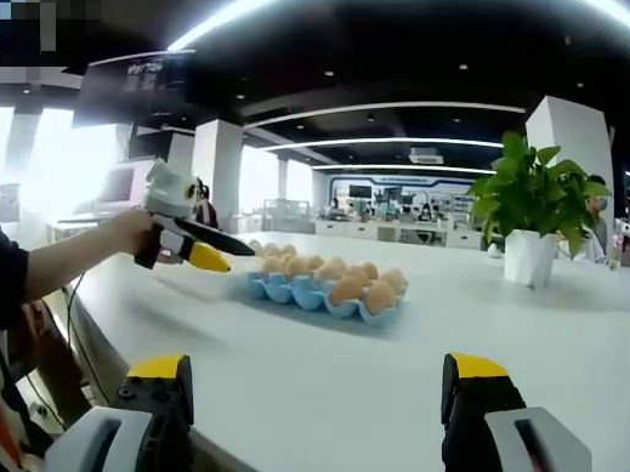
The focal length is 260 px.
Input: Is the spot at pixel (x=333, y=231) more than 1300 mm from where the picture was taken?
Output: yes
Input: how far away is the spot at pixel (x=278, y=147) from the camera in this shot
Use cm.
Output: approx. 535.3 cm
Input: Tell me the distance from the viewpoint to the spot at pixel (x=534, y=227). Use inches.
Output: approx. 15.6 in
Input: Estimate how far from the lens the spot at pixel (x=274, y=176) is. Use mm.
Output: approx. 5595 mm
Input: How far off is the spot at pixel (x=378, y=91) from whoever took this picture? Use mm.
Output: approx. 3149 mm
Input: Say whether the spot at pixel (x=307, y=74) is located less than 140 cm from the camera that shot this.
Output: no
